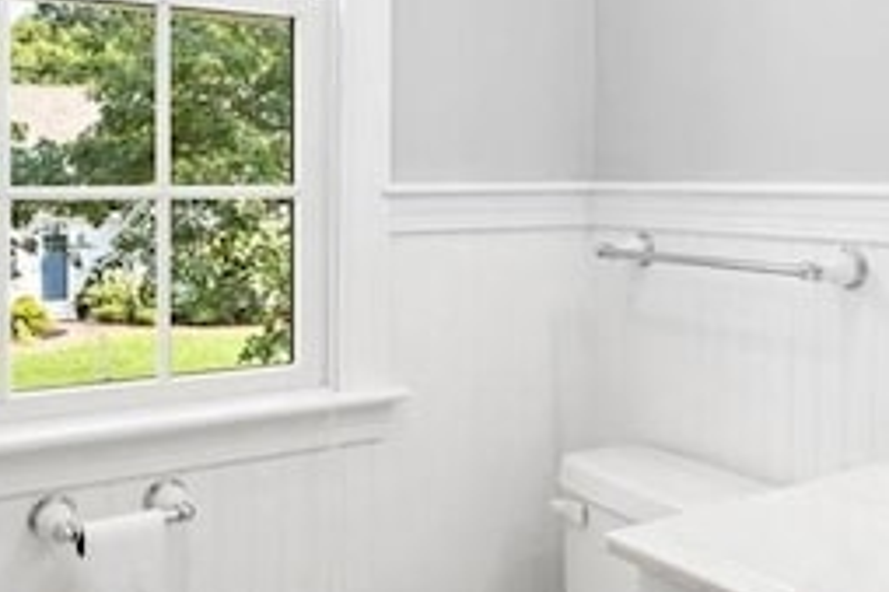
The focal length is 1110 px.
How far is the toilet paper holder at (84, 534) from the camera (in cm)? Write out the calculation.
Edge pixels: (28, 531), (197, 508)
Actual span ≈ 24.7 cm
Apparent span = √((197 - 28)² + (531 - 508)²) = 171 px
Distance = focal length × actual span / apparent span = 1110 × 24.7 / 171 = 160.3 cm
